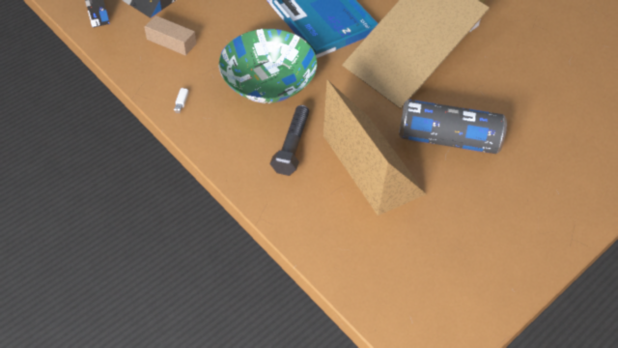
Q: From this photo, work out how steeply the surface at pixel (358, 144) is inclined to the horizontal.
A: 90 degrees
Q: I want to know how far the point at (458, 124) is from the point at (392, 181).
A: 0.142 metres
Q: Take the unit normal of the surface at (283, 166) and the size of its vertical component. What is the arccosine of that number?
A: 89 degrees
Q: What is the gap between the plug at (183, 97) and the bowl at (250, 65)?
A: 0.055 metres
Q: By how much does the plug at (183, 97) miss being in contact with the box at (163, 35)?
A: 0.074 metres
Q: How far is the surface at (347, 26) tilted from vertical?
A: 90 degrees
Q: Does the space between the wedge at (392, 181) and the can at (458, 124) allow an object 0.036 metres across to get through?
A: no
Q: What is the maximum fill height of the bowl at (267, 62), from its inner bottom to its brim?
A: 0.038 metres
